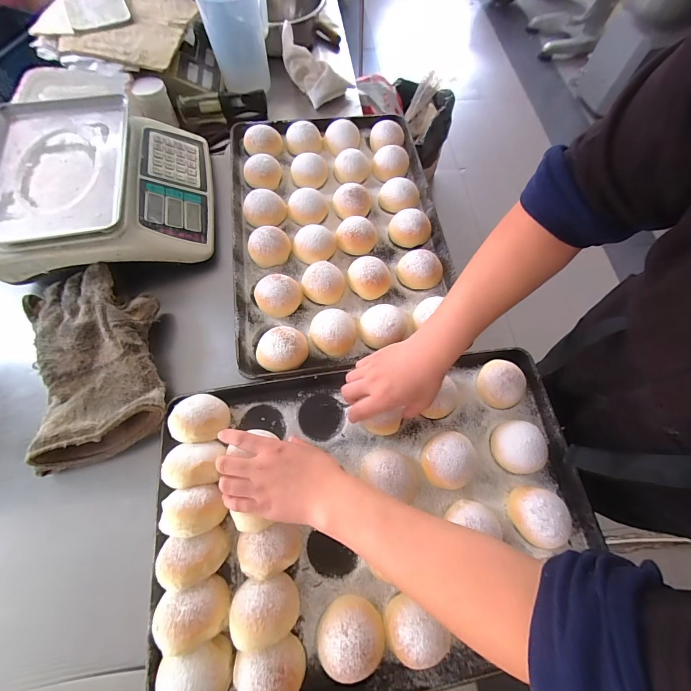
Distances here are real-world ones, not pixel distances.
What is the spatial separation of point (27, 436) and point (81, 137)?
0.533 meters

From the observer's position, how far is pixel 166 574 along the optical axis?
0.413 meters

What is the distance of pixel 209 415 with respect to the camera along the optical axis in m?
0.484

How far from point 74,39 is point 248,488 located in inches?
41.15

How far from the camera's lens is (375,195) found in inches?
28.81

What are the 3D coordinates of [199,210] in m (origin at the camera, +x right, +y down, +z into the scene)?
(-0.287, -0.267, 0.670)

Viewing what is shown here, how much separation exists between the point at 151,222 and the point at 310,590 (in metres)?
0.635

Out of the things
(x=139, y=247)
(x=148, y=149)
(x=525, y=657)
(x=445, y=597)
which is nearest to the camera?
(x=525, y=657)

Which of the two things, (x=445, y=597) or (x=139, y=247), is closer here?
(x=445, y=597)

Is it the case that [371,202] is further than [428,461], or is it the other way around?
[371,202]

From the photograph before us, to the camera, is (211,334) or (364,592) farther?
(211,334)

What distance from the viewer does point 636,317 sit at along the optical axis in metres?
0.313

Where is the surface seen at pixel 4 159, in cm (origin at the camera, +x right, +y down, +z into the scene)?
(-59.8, -32.7, 60.0)

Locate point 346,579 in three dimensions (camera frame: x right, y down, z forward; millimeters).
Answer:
(3, 317, 461)

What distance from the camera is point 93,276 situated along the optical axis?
56.3 centimetres

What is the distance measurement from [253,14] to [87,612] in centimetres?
117.7

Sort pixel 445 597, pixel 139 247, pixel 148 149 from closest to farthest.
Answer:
pixel 445 597
pixel 139 247
pixel 148 149

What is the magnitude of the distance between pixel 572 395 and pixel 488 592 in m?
0.399

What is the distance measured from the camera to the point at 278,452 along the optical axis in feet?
1.368

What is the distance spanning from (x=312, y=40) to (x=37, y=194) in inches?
35.71

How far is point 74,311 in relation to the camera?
0.535m

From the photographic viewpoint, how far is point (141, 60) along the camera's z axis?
739 mm

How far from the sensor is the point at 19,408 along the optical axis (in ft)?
1.830
